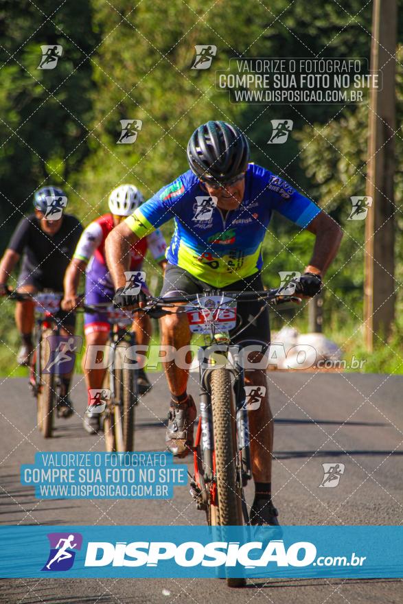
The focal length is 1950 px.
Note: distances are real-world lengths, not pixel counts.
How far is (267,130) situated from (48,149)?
7.22 meters

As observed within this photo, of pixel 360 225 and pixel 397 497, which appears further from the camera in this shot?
pixel 360 225

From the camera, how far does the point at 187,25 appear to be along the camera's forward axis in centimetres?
5737

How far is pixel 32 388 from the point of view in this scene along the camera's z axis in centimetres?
1922

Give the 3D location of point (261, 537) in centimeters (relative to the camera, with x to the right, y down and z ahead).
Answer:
(31, 120, 992)

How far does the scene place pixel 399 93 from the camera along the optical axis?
3350 cm

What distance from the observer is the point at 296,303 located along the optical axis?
9914mm

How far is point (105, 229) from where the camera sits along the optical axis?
16.4 m

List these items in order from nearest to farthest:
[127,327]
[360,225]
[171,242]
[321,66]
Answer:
[171,242], [127,327], [321,66], [360,225]

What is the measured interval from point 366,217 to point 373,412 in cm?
860

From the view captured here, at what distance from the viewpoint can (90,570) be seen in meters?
9.77

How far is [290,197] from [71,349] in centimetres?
821

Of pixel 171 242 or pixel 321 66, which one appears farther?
pixel 321 66

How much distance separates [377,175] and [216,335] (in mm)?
16309

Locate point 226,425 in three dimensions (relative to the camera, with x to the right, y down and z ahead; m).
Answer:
(0.12, 0.59, 9.22)

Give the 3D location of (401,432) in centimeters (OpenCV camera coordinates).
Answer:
(179, 117, 1748)

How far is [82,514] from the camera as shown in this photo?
12164 millimetres

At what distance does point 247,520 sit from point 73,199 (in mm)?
48829

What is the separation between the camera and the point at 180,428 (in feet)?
36.2

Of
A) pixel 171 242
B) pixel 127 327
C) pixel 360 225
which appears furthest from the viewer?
pixel 360 225

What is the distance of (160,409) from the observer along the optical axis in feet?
66.2

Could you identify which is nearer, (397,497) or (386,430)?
(397,497)

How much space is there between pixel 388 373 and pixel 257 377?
14265mm
